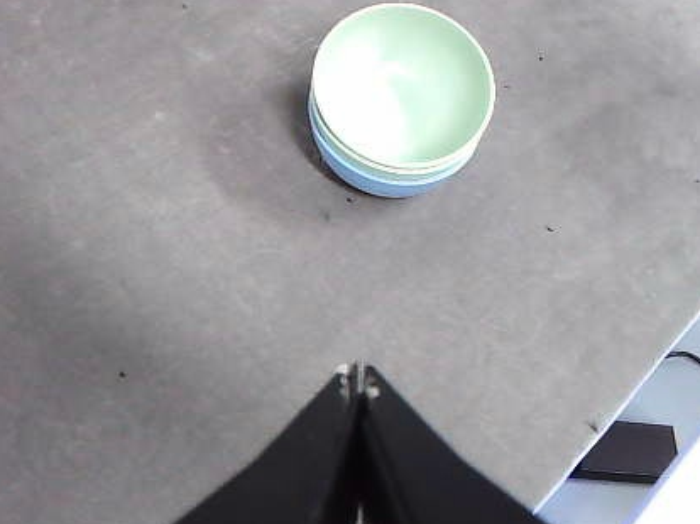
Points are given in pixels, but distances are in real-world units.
The spot at pixel (357, 70) lies at a distance from the spot at pixel (548, 119) of about 18.5 centimetres.
The range from the camera to the spot at pixel (333, 183) is 62.9 centimetres.
The direct distance between the spot at pixel (333, 183) and the spot at pixel (474, 212) works out to 11.9 centimetres.
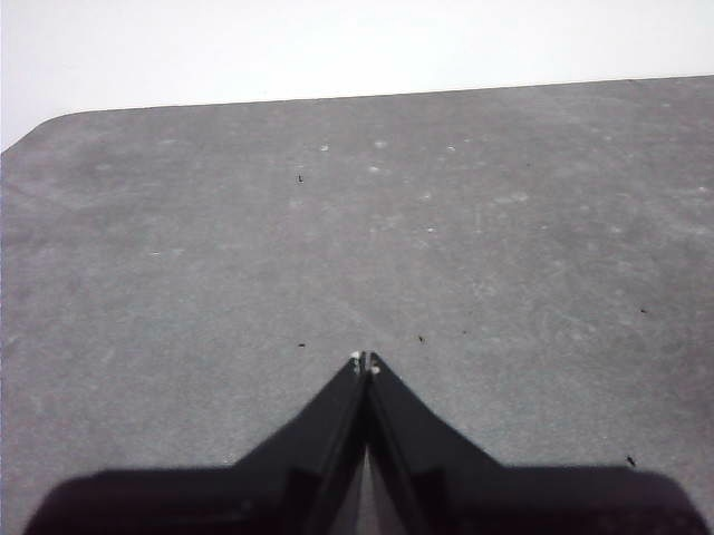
The spot at pixel (697, 473) lies at a distance from the spot at pixel (357, 438) of about 20.6 centimetres.
The range from the camera to the spot at pixel (627, 447) is 24.8 centimetres.
The direct distance between the spot at pixel (103, 436) and the spot at pixel (627, 447) works out to 26.2 centimetres.
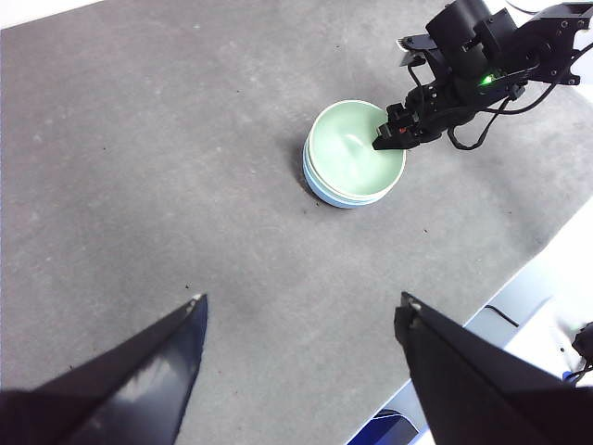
The spot at pixel (31, 249) lies at a distance from the spot at pixel (63, 332) of about 11.6 centimetres.
The range from the camera to the spot at pixel (281, 155) is 65.7 centimetres.
The direct distance between the spot at pixel (281, 155) and the spot at pixel (231, 430) works out to 38.8 centimetres.
